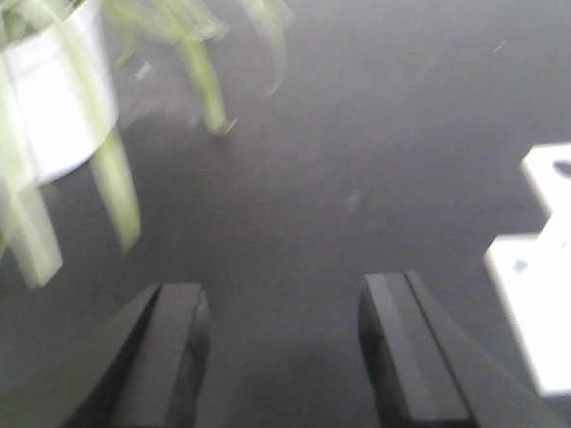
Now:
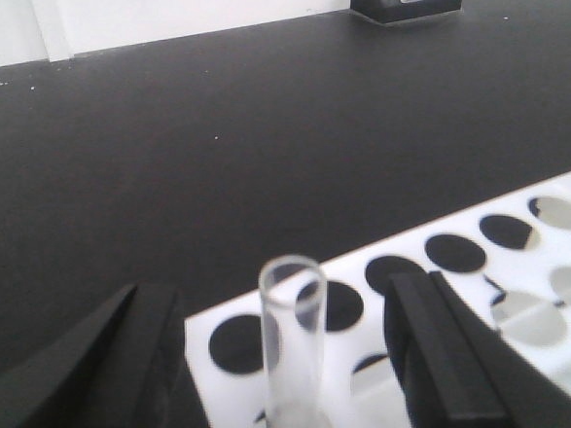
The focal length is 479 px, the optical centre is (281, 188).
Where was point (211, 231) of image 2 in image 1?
[482, 130]
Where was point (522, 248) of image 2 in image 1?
out of view
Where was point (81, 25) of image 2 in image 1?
out of view
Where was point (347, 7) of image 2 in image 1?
out of view
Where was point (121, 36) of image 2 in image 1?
out of view
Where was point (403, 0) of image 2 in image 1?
out of view
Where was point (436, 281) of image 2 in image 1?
on the gripper
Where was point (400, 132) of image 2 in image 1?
out of view
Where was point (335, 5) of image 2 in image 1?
out of view
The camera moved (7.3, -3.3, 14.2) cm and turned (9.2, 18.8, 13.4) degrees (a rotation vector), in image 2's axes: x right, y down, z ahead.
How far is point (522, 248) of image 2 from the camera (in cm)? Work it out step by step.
In image 1: out of view, so can't triangulate
Estimated depth ≈ 19.3 cm
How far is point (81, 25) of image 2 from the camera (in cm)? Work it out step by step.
In image 1: out of view, so can't triangulate
Estimated depth ≈ 60.8 cm
